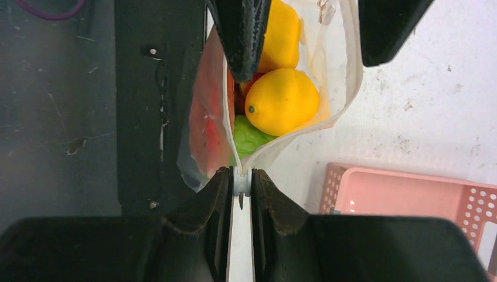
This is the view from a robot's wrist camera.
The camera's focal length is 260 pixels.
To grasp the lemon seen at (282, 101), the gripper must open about 3in.
